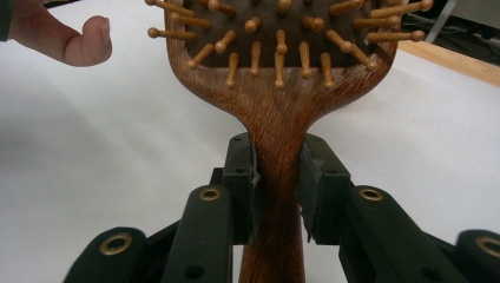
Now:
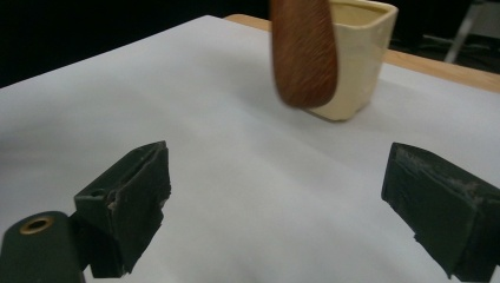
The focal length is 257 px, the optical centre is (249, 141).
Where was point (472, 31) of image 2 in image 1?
[453, 12]
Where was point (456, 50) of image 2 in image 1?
[437, 31]
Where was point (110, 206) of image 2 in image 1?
on the gripper
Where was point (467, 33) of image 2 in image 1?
[449, 15]
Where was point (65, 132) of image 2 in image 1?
[16, 102]
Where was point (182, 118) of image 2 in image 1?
[161, 92]
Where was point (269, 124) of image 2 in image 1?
hidden
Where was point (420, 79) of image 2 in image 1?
[417, 64]
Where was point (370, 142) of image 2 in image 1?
[367, 131]
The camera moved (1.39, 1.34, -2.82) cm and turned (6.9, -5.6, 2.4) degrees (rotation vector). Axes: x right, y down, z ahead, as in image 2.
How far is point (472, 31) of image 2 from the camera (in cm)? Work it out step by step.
Same point in image 1: (453, 12)
Lens distortion: small
Without the rotation = (453, 12) rotated by (-6.9, 5.6, -2.4) degrees = (479, 31)
Parallax in x = 479 - 472 = 7 px, too small to triangulate
Depth by eye ≈ 129.3 cm
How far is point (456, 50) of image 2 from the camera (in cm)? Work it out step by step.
Same point in image 1: (437, 31)
Lens distortion: small
Without the rotation = (437, 31) rotated by (-6.9, 5.6, -2.4) degrees = (464, 51)
Parallax in x = 464 - 456 = 8 px, too small to triangulate
Depth by eye ≈ 135.7 cm
